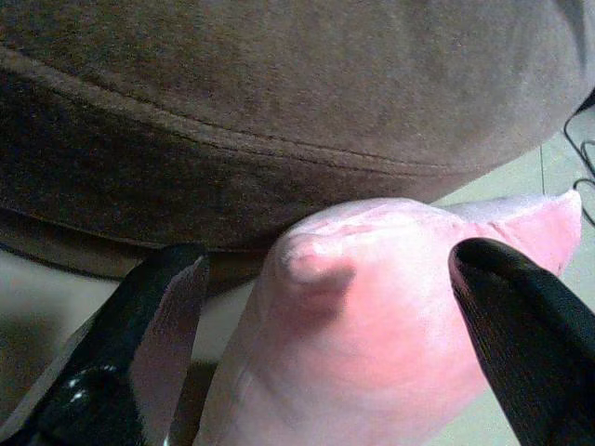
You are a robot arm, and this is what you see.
Operator: How far is the surface at (509, 249) from me, looking through this camera? Reply in plain English.
Robot: The camera depth at the surface at (509, 249) is 3.5 inches.
Operator: distance from the surface at (358, 317) to the surface at (147, 28)? Reply in plain English.
Robot: The estimated distance from the surface at (147, 28) to the surface at (358, 317) is 5.0 inches.
Operator: The surface at (262, 151) closer than 2.8 inches to the lens? Return a boolean.
Robot: False
Operator: is the surface at (15, 206) behind the surface at (196, 72) depth-wise
Return a boolean.
Robot: True
Operator: I'm trying to figure out if the surface at (152, 212) or the surface at (358, 317) is closer to the camera. Which? Reply in plain English.
Robot: Of the two, the surface at (152, 212) and the surface at (358, 317), the one nearest the camera is the surface at (358, 317).
Operator: what's the real distance the surface at (15, 206) to the surface at (509, 249)
Reply in plain English.
Robot: A string stretched from the surface at (15, 206) to the surface at (509, 249) would measure 9.6 inches.
